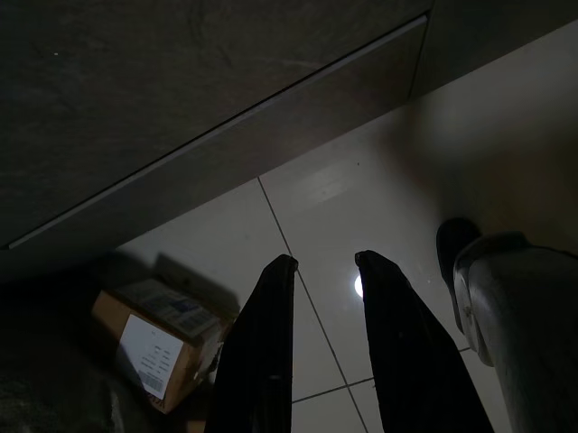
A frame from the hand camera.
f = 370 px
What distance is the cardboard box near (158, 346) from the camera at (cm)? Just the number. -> 57.2
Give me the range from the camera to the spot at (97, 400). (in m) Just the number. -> 0.511
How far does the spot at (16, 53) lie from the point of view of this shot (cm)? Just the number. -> 16.8
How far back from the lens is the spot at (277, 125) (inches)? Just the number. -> 15.9
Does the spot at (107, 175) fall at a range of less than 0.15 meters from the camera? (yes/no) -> No
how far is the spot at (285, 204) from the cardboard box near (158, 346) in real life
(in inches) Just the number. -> 12.9
